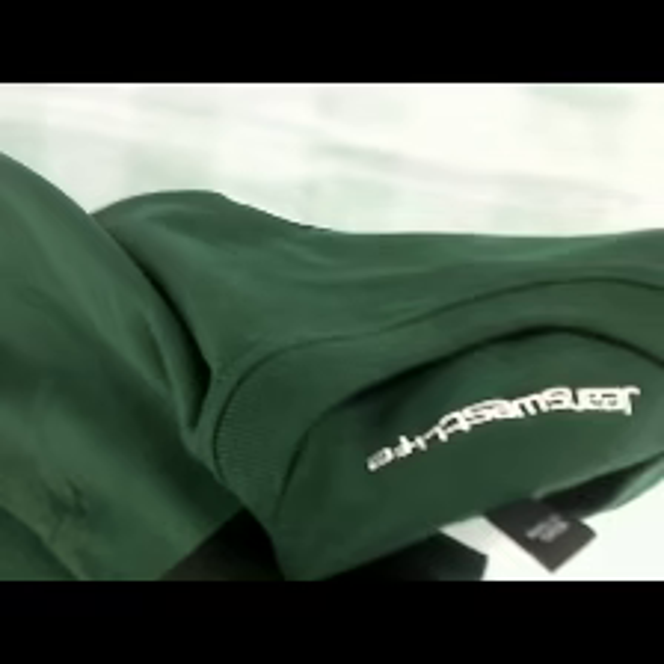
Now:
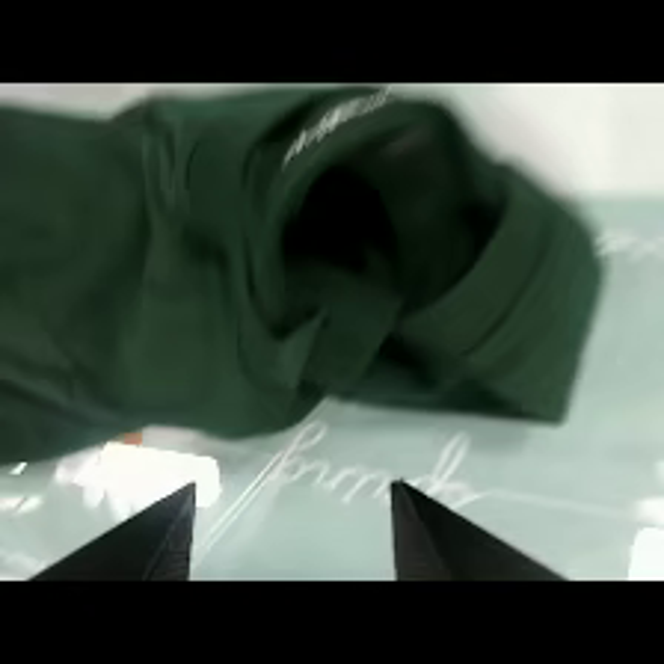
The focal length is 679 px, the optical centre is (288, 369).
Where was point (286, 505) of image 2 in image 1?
out of view
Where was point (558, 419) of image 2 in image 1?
out of view
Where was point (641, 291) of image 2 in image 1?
out of view
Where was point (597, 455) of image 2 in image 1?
out of view
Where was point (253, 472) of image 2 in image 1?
out of view
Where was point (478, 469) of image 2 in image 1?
out of view
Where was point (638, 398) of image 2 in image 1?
out of view
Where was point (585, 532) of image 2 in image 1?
out of view
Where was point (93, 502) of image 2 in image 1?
out of view
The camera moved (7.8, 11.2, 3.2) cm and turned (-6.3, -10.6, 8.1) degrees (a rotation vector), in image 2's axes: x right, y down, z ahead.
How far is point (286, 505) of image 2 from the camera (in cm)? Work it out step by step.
Same point in image 1: out of view, so can't triangulate
Depth ≈ 35.5 cm
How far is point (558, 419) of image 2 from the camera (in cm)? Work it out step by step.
Same point in image 1: out of view, so can't triangulate
Depth ≈ 26.9 cm
